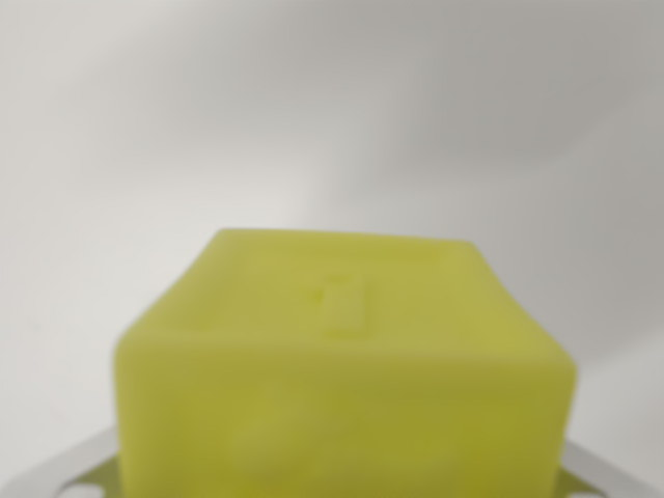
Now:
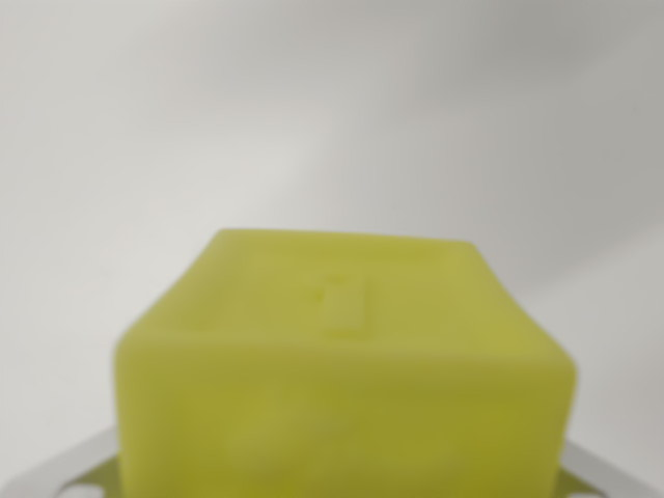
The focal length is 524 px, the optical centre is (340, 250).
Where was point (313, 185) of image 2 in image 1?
[304, 215]
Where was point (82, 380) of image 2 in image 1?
[14, 458]
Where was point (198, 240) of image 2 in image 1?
[155, 285]
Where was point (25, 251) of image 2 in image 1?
out of view
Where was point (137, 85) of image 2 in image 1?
[67, 85]
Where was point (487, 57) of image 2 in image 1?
[535, 46]
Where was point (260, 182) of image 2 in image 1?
[234, 211]
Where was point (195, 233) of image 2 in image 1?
[150, 278]
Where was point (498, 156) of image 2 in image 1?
[547, 177]
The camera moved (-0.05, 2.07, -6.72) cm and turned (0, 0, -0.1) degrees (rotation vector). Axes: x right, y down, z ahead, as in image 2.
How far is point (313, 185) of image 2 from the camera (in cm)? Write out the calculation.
In image 1: (304, 215)
Lens distortion: small
With the camera's turn undone = (304, 215) rotated by (0, 0, 0.1) degrees = (304, 215)
Disparity in y = 215 - 185 = 30 px
Pixels from centre = 215 - 250 = -35 px
Depth = (focal length * move down - pixels from centre * move ahead) / disparity = (524 * 2.07 - (-35) * (-6.72)) / 30 = (1084.68 - 235.2) / 30 = 849.48 / 30 = 28.3 cm
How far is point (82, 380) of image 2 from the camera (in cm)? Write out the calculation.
In image 1: (14, 458)
Lens distortion: small
With the camera's turn undone = (14, 458) rotated by (0, 0, 0.1) degrees = (14, 457)
Disparity in y = 457 - 380 = 77 px
Pixels from centre = 457 - 250 = 207 px
Depth = (focal length * move down - pixels from centre * move ahead) / disparity = (524 * 2.07 - 207 * (-6.72)) / 77 = (1084.68 - (-1391.04)) / 77 = 2475.72 / 77 = 32.2 cm
